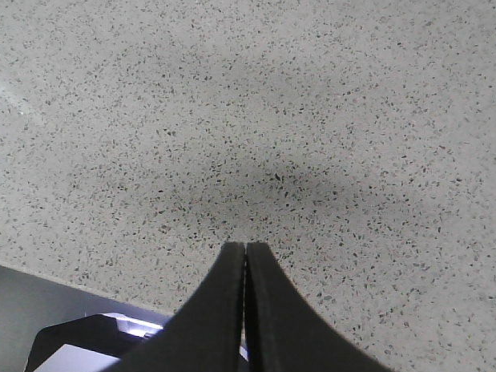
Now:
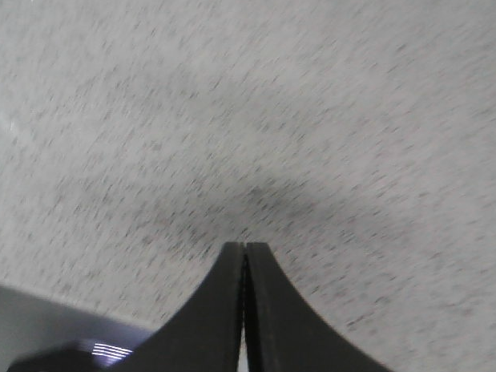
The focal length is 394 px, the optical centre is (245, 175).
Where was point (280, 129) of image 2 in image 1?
[301, 112]
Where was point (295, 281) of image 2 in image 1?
[321, 270]
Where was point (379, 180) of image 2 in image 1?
[408, 164]
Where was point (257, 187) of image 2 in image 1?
[279, 172]
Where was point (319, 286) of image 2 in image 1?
[346, 276]
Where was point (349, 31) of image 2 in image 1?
[372, 8]
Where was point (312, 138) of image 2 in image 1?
[334, 121]
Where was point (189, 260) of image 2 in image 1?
[209, 249]
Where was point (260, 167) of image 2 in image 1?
[281, 152]
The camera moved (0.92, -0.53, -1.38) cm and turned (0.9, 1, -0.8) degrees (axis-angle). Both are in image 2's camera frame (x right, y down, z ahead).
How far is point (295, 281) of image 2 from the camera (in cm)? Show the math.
In image 1: (321, 270)
Lens distortion: small
Without the rotation = (321, 270) rotated by (-0.9, -1, 0.8) degrees = (313, 277)
Shift in x = 313 - 295 = 18 px
Pixels from centre = 313 - 245 = 68 px
Depth = (focal length * move right - pixels from centre * move ahead) / shift = (394 * 0.92 - 68 * (-1.38)) / 18 = (362.48 - (-93.84)) / 18 = 456.32 / 18 = 25.4 cm
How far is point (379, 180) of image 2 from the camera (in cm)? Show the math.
In image 1: (408, 164)
Lens distortion: small
Without the rotation = (408, 164) rotated by (-0.9, -1, 0.8) degrees = (400, 172)
Shift in x = 400 - 379 = 21 px
Pixels from centre = 400 - 245 = 155 px
Depth = (focal length * move right - pixels from centre * move ahead) / shift = (394 * 0.92 - 155 * (-1.38)) / 21 = (362.48 - (-213.9)) / 21 = 576.38 / 21 = 27.4 cm
